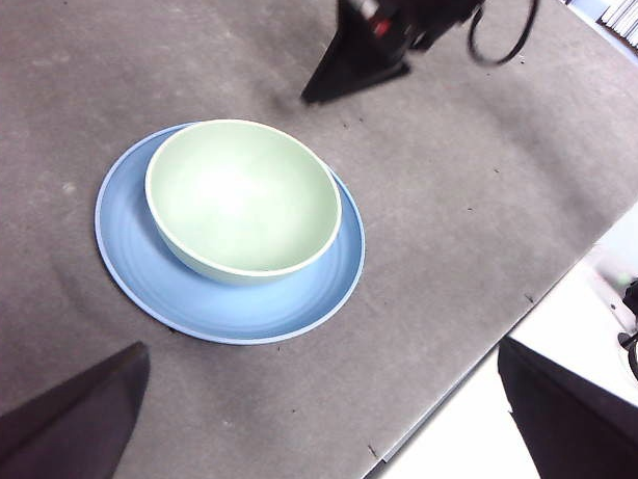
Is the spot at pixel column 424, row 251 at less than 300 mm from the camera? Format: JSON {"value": false}
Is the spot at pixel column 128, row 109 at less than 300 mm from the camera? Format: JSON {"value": false}
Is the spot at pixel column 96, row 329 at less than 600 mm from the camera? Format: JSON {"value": true}
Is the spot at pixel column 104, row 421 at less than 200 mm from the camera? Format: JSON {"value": true}
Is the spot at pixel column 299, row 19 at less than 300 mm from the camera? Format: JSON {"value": false}
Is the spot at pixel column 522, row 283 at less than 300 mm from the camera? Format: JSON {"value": false}
